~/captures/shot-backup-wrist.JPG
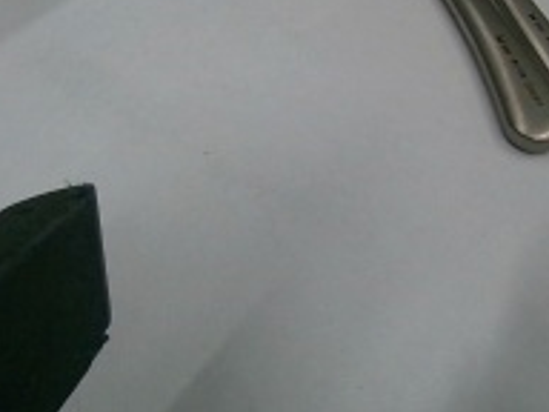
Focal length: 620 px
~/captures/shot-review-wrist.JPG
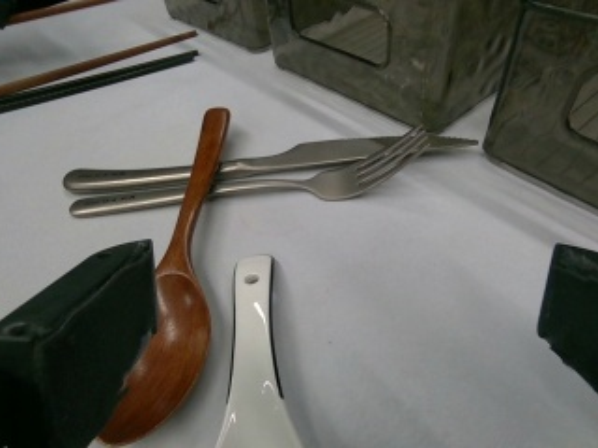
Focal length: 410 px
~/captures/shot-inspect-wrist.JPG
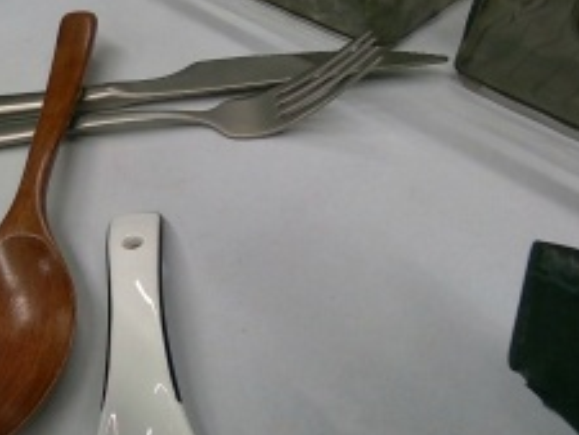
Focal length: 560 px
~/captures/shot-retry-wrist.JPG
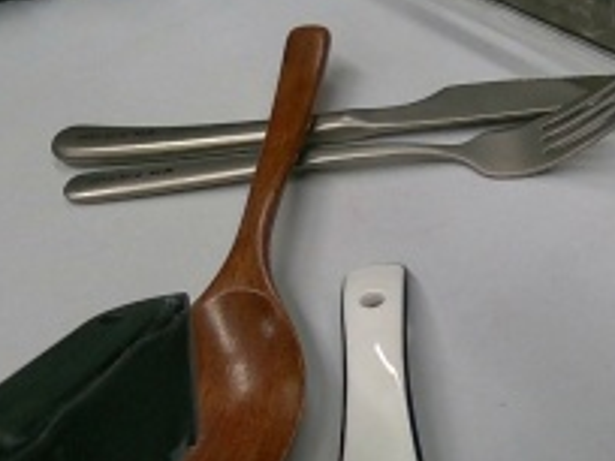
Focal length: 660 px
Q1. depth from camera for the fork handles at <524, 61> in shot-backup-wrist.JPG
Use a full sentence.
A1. Measured from the camera, the fork handles at <524, 61> in shot-backup-wrist.JPG is 17.6 cm away.

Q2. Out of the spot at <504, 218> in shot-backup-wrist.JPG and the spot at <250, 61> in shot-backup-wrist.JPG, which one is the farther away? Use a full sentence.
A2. Of the spot at <504, 218> in shot-backup-wrist.JPG and the spot at <250, 61> in shot-backup-wrist.JPG, the one sitting further away is the spot at <250, 61> in shot-backup-wrist.JPG.

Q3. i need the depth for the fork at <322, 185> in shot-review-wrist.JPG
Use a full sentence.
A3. Measured from the camera, the fork at <322, 185> in shot-review-wrist.JPG is 20.8 cm away.

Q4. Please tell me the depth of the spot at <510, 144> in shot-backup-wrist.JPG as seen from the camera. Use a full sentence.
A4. The spot at <510, 144> in shot-backup-wrist.JPG sits 16.1 cm from the camera.

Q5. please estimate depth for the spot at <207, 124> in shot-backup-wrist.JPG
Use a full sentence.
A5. The distance between the lens and the spot at <207, 124> in shot-backup-wrist.JPG is 16.1 cm.

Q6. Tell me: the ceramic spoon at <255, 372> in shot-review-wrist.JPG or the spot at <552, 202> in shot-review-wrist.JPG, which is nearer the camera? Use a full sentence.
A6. The ceramic spoon at <255, 372> in shot-review-wrist.JPG and the spot at <552, 202> in shot-review-wrist.JPG differ in depth, and the closer of them is the ceramic spoon at <255, 372> in shot-review-wrist.JPG.

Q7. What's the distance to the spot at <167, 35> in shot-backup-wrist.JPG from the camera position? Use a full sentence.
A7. Looking through the camera, the spot at <167, 35> in shot-backup-wrist.JPG is about 18.0 cm away.

